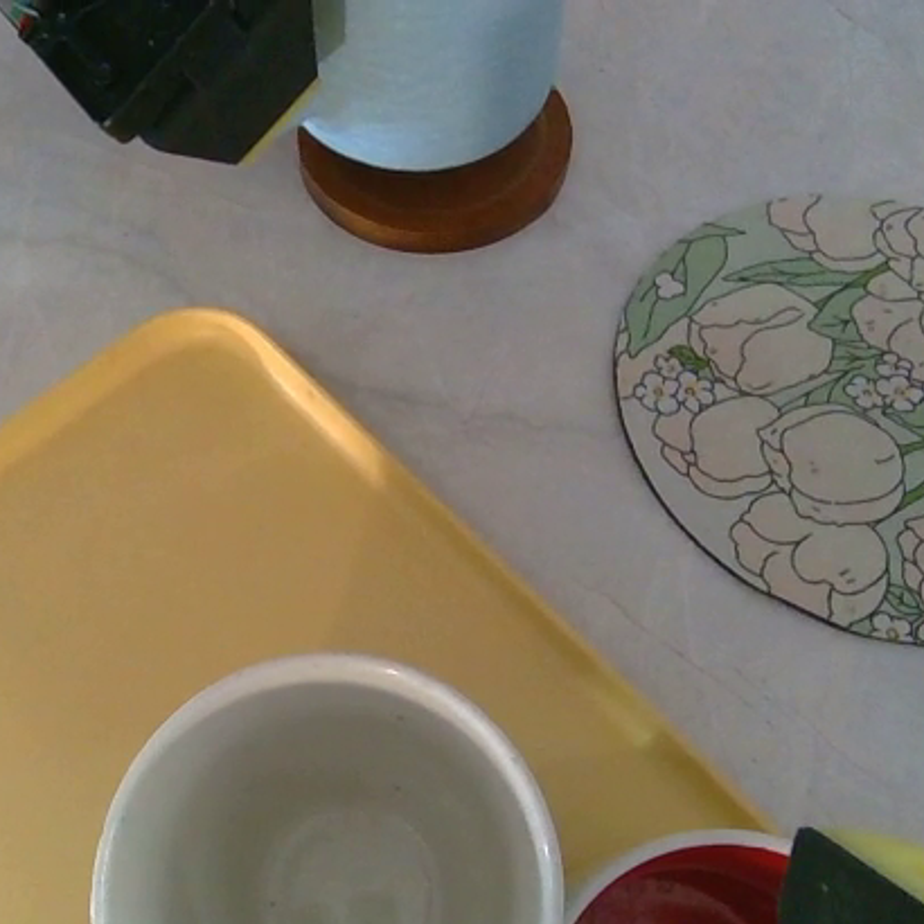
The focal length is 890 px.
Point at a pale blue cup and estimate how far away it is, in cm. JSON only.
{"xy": [431, 80], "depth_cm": 28.5}
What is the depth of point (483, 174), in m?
0.342
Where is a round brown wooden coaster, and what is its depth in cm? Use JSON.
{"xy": [438, 199], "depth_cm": 33.9}
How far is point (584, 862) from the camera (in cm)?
24.8
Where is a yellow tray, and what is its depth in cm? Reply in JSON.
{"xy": [75, 677], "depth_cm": 27.9}
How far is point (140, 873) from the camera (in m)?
0.166
